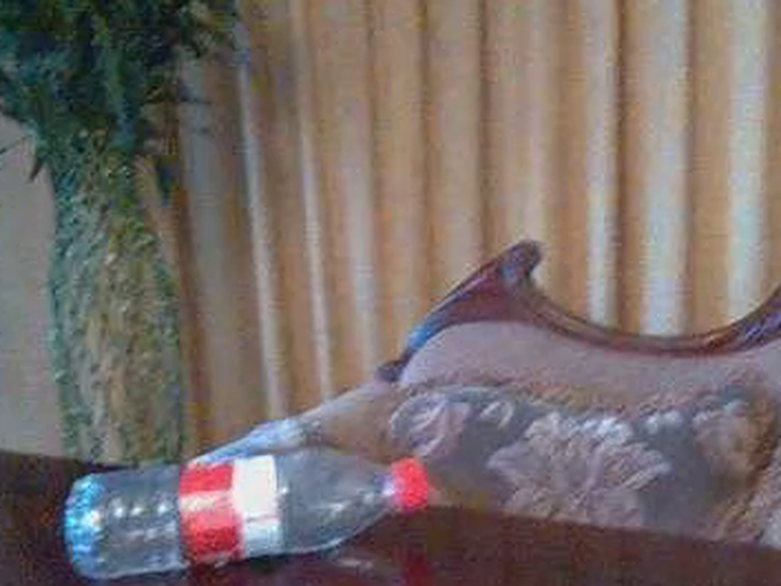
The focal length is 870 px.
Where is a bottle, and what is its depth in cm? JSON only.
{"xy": [136, 520], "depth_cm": 48.8}
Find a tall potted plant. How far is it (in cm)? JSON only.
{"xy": [67, 1], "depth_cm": 179.7}
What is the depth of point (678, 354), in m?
1.669
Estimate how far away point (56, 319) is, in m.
2.067
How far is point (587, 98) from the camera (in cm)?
213.9
